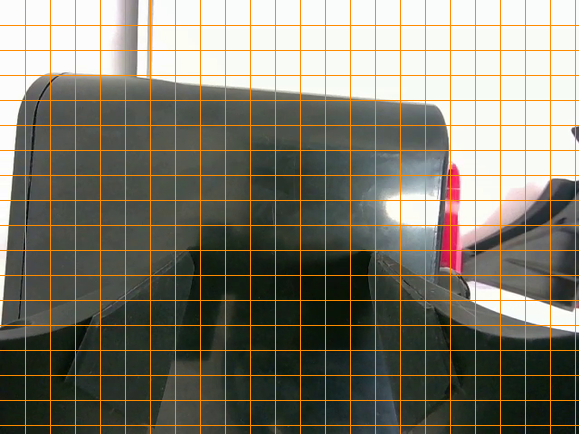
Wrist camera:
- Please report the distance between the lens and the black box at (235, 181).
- Estimated at 148 mm.
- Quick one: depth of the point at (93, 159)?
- Roughly 145 mm.
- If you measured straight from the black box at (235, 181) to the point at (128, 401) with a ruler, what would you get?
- Looks like 86 mm.
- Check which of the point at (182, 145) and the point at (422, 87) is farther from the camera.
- Farther: the point at (422, 87)
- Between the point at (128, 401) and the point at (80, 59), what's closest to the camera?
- Looks like the point at (128, 401).
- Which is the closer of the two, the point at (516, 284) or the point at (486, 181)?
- It looks like the point at (516, 284) is nearer.
